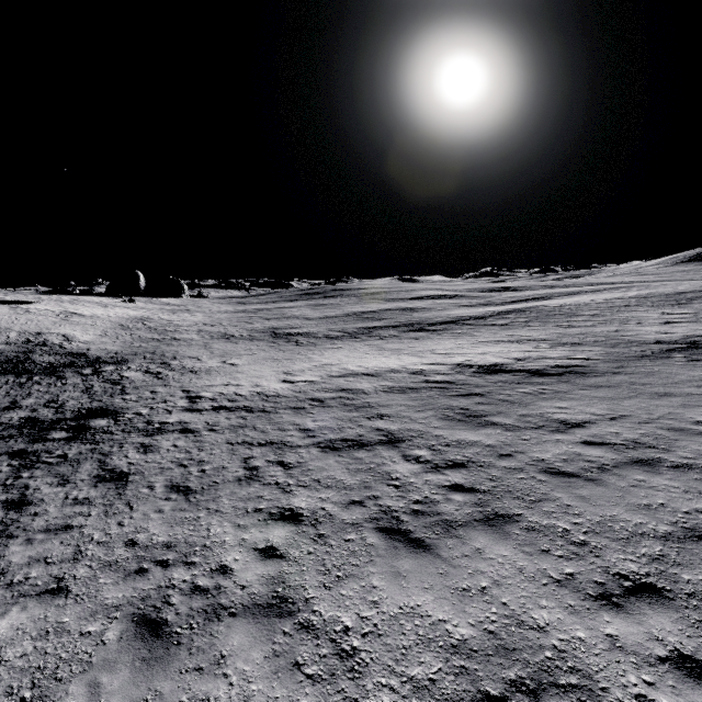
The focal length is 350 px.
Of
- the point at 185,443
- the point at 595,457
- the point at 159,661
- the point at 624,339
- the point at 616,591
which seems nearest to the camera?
the point at 159,661

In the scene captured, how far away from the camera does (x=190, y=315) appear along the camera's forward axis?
5975 centimetres

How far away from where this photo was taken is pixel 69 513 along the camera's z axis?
27.3 feet

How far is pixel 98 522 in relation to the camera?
782cm

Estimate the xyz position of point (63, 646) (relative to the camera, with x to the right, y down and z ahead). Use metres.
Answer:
(-4.07, 4.18, 4.96)

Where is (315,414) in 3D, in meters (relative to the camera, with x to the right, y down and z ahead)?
(-1.37, 2.43, 13.50)

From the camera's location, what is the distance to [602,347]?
18.5m

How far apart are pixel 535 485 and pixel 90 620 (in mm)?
8317

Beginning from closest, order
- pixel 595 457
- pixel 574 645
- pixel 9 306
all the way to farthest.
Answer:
pixel 574 645 → pixel 595 457 → pixel 9 306

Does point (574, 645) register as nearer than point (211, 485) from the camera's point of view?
Yes

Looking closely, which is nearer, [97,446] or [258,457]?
[258,457]

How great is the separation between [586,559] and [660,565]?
38.7 inches

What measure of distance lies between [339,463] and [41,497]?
7.92 m

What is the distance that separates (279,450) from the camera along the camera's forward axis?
417 inches

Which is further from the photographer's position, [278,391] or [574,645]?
[278,391]

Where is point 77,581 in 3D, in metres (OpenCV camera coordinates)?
(-4.79, 4.04, 6.14)

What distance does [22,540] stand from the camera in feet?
24.6

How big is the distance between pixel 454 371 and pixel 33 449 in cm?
1792

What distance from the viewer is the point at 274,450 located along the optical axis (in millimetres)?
10625

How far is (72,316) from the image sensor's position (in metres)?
46.8

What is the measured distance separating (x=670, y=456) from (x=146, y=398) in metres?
20.3

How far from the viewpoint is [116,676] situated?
4.48 m

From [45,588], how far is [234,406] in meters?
9.45
